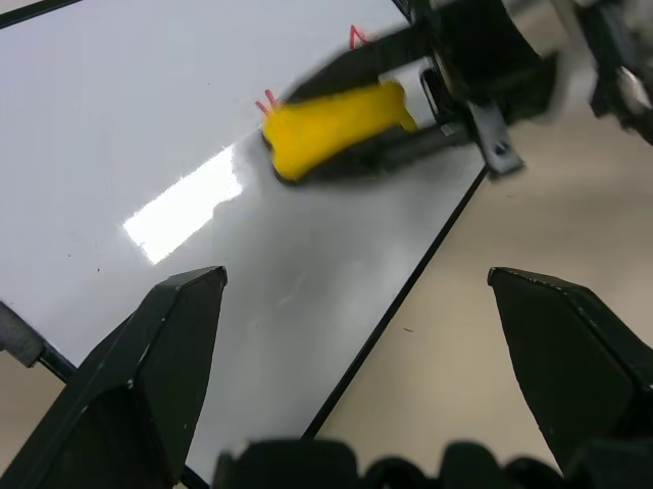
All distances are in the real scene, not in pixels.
Point (x=414, y=255) and point (x=431, y=73) sit about 8.9 cm from each other.
Measured from the camera, point (x=642, y=343) is 6.5 cm away.
The z-distance from the camera to point (x=386, y=229) is 20.6 cm.
Between point (x=431, y=73) and point (x=152, y=350), the more distant from the lens is point (x=431, y=73).
In this image, the depth of point (x=450, y=54) is roughly 15.2 cm.
